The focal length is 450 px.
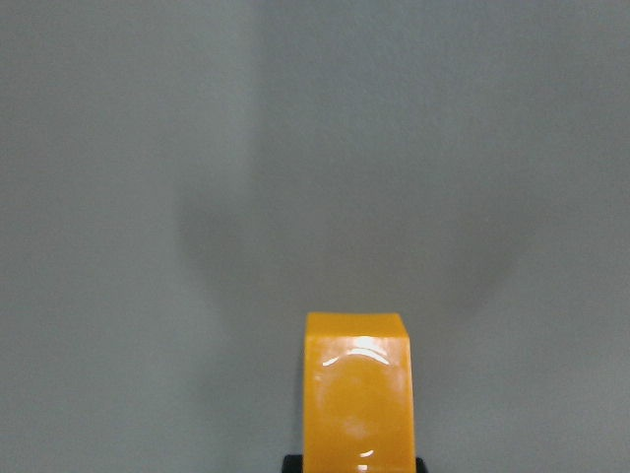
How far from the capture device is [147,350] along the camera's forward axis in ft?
0.687

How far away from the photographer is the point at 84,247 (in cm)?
20.4

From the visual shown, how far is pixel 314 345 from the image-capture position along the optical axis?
0.134 meters

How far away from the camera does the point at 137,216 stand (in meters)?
0.200

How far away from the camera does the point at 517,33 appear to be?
0.176 meters

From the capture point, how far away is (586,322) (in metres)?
0.192

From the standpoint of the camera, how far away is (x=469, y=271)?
0.192 m

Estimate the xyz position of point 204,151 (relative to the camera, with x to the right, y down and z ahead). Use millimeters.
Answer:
(-48, -36, 193)

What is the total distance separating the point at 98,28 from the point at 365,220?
0.137 metres

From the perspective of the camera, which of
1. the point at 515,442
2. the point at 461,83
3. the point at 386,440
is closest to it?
the point at 386,440

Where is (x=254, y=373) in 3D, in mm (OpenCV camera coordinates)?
(-28, 63, 207)

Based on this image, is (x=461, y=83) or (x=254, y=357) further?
(x=254, y=357)

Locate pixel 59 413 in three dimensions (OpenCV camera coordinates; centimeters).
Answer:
(-12.4, 8.6, 21.8)

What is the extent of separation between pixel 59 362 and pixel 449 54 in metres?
0.220

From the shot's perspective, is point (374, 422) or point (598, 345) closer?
point (374, 422)

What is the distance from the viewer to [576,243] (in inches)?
7.37

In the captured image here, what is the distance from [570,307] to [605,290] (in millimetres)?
16

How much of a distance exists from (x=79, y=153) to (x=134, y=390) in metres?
0.111

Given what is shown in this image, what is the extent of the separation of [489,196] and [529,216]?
0.059 ft

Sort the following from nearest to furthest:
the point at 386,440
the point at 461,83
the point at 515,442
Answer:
the point at 386,440 → the point at 461,83 → the point at 515,442

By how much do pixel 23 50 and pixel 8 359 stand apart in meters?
0.141

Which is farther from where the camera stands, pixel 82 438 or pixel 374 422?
pixel 82 438

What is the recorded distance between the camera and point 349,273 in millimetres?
196
